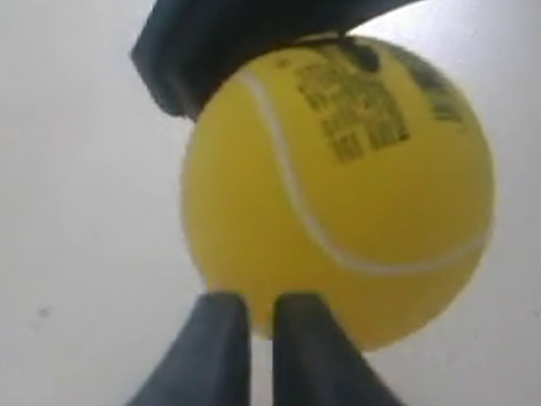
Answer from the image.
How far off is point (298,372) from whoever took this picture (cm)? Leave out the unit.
9.4
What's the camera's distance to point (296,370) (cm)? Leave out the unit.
9.4
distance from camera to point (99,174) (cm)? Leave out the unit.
39.4
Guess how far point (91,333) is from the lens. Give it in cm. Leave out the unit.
33.3
